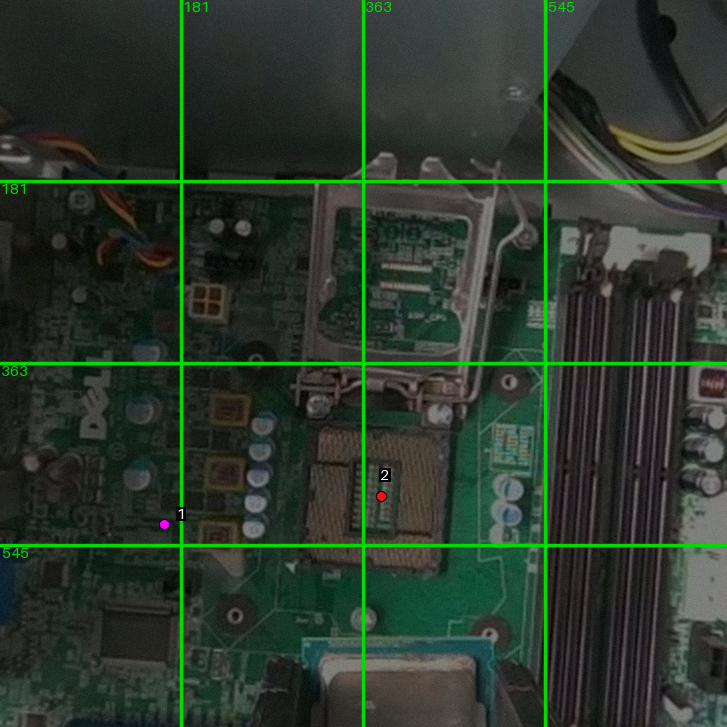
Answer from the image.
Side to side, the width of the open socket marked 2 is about 0.040 m.
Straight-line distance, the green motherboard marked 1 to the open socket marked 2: 0.064 m.
